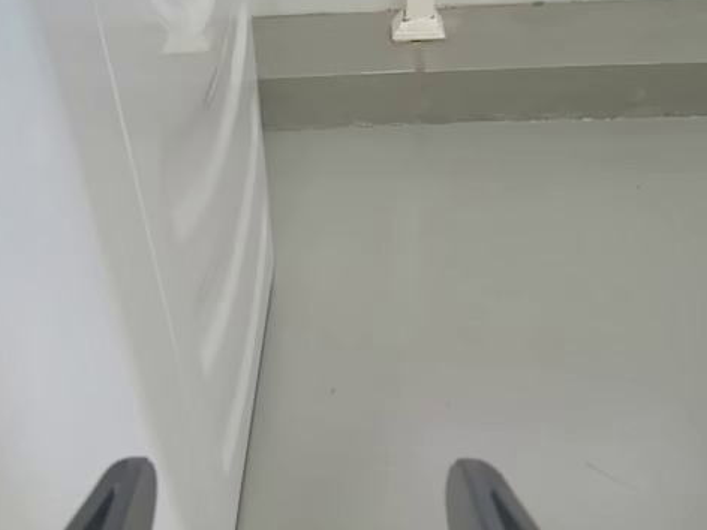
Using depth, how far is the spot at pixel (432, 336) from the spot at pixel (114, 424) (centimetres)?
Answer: 45.8 centimetres
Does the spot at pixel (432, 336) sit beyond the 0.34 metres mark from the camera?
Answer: yes
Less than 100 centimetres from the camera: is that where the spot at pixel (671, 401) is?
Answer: yes
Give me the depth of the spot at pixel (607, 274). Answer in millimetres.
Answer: 823 millimetres
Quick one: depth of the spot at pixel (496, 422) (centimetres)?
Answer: 64.3 centimetres
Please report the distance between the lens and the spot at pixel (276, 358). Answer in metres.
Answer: 0.709 metres
